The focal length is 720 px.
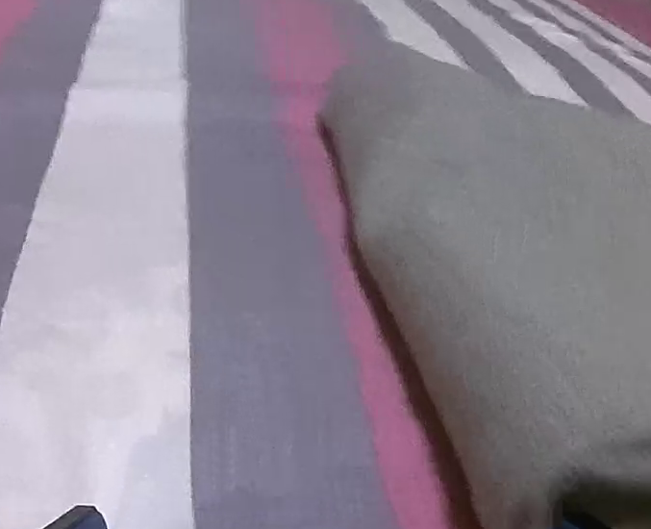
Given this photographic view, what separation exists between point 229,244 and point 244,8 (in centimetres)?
30.4

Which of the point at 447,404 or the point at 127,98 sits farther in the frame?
the point at 127,98

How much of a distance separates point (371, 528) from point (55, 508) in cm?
6.8

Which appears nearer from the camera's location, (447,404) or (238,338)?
(447,404)

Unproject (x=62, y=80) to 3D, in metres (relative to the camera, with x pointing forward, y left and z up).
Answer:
(0.310, 0.121, 0.087)

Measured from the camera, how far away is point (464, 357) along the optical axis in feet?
0.523

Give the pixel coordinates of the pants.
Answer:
(620,296)

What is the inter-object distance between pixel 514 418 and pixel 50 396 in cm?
10.4

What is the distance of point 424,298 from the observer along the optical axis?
179 mm

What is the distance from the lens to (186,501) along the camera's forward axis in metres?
0.142

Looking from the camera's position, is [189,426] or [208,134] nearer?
[189,426]

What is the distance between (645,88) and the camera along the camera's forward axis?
62.3 centimetres

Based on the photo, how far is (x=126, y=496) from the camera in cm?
13.9

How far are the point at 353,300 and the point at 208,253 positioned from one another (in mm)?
47

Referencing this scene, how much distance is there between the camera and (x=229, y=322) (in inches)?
7.66

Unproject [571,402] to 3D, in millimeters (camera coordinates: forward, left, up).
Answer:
(141, -51, -28)

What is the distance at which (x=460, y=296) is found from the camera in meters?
0.172

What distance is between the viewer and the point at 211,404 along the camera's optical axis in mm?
167

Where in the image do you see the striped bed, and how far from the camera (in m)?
(102, 218), 0.221 m
